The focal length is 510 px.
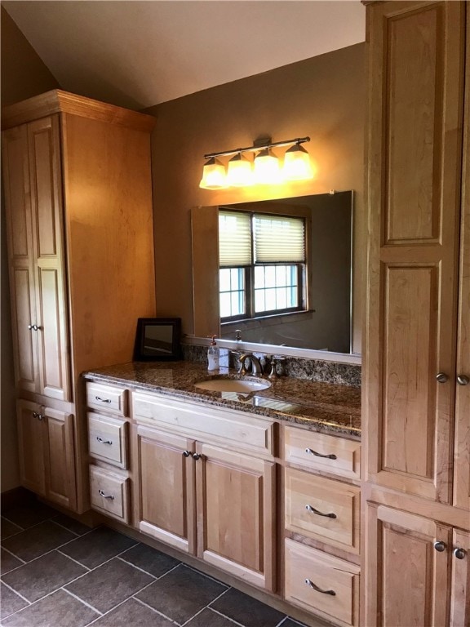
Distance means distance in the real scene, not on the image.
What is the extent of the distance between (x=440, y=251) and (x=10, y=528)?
2720mm

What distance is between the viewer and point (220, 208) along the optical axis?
277 centimetres

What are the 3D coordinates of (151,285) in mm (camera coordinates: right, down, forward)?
(-510, -172, 3131)

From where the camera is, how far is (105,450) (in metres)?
2.68

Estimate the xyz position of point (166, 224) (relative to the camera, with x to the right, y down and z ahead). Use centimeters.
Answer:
(-40, -53, 304)

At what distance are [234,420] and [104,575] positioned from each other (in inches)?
42.4

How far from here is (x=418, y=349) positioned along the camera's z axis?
1613 millimetres

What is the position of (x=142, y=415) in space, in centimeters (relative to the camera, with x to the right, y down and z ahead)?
(-45, 49, 248)

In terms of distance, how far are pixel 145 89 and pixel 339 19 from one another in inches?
48.2

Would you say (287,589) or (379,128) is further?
(287,589)

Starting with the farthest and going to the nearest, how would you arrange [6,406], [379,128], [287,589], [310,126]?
[6,406], [310,126], [287,589], [379,128]

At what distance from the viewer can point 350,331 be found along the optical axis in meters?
2.34

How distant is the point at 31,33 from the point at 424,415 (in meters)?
2.93

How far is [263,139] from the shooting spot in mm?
2561

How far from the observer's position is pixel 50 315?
2809 mm

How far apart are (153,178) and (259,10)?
44.8 inches

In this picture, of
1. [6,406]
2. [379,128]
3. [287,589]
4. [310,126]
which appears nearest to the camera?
[379,128]

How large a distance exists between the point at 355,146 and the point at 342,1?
0.57 meters

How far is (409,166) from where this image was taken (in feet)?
5.19

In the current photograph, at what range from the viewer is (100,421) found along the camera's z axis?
8.84 feet

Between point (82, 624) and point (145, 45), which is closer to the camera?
point (82, 624)

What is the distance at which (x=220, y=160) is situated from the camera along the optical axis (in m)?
2.74

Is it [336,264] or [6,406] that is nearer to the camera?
[336,264]
